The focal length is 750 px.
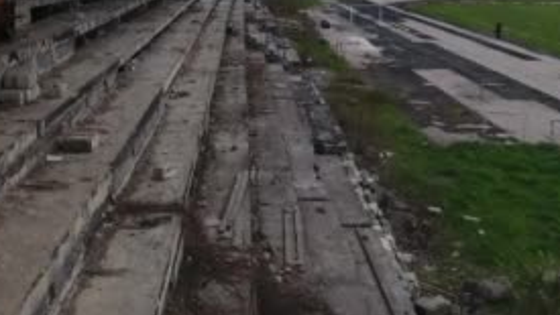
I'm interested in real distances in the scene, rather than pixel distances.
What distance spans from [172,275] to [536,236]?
6587 millimetres

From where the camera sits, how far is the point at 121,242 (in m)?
4.23

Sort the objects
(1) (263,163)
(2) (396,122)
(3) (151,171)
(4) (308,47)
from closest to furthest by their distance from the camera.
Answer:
(3) (151,171)
(1) (263,163)
(2) (396,122)
(4) (308,47)

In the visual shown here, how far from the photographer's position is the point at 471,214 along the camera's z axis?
32.6ft

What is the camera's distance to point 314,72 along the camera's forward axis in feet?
67.7

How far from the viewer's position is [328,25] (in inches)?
1607

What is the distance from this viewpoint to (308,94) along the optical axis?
1332 centimetres

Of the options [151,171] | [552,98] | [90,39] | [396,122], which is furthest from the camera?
[552,98]

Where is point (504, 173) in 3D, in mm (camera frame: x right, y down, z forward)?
(3747, 252, 12909)

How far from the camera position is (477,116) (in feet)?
60.7

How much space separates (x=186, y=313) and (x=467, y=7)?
6035 centimetres

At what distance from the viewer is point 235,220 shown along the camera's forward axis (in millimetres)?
5483

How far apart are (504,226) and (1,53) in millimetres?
6527

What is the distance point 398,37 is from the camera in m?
37.6

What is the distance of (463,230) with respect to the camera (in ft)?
29.9

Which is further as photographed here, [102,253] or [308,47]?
[308,47]

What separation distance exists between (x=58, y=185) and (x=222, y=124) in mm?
4112

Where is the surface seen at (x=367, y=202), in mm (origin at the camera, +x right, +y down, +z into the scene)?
(920, 465, 8092)

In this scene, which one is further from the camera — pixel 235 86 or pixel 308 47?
pixel 308 47

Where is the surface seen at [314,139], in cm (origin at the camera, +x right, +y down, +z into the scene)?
(44, -25, 988)

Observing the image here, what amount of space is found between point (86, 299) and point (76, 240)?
360mm

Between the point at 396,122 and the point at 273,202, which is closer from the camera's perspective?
the point at 273,202

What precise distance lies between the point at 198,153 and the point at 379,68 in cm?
2098
